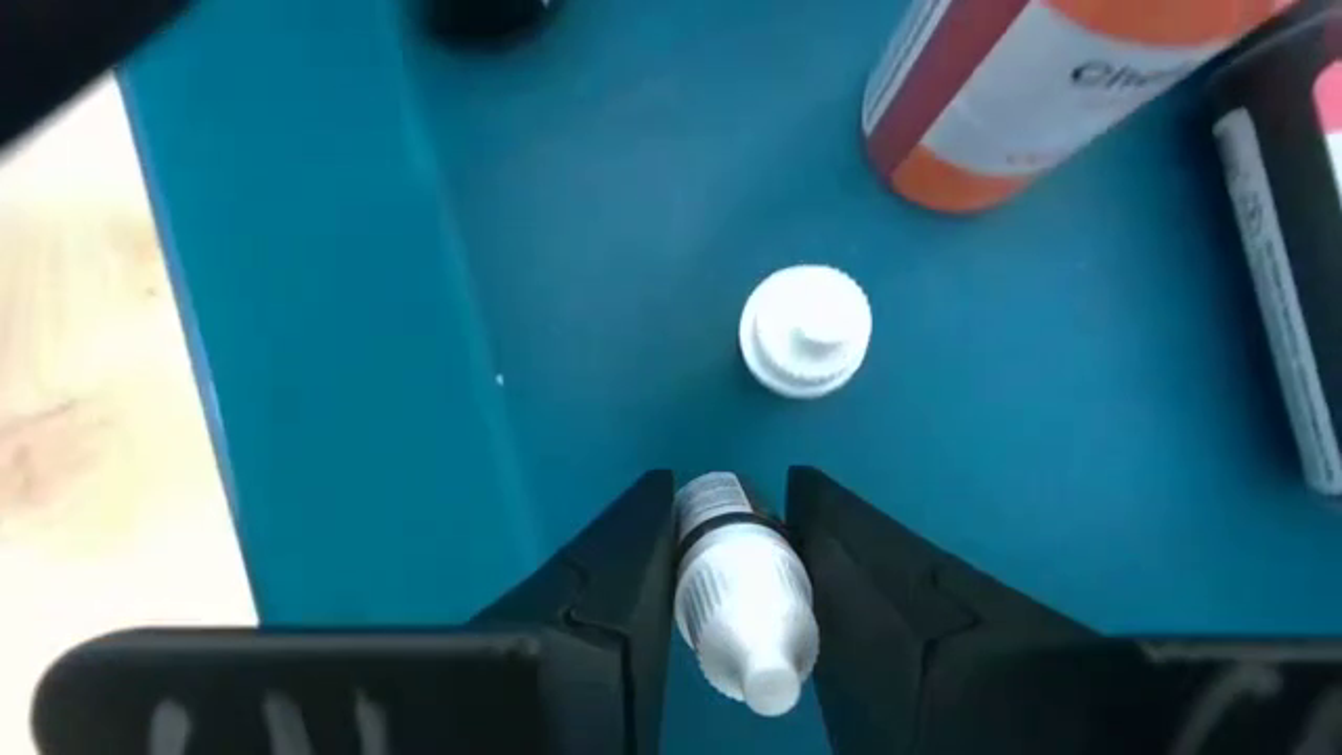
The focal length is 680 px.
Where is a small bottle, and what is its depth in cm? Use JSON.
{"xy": [743, 586], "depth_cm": 8.1}
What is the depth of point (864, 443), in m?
0.128
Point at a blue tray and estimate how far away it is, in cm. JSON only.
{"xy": [477, 231], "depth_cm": 13.0}
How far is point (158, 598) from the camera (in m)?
0.132
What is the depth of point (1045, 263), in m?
0.127
